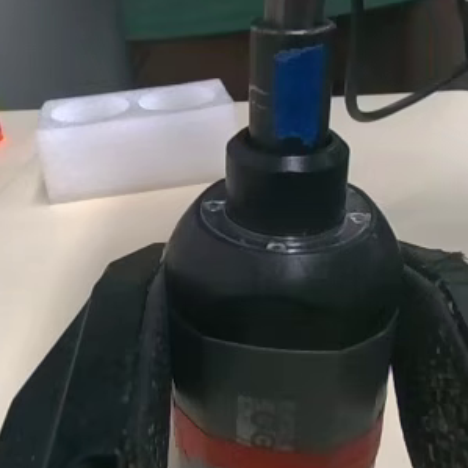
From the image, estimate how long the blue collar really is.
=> 1.0 centimetres
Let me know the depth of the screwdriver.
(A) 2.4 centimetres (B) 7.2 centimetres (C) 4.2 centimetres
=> B
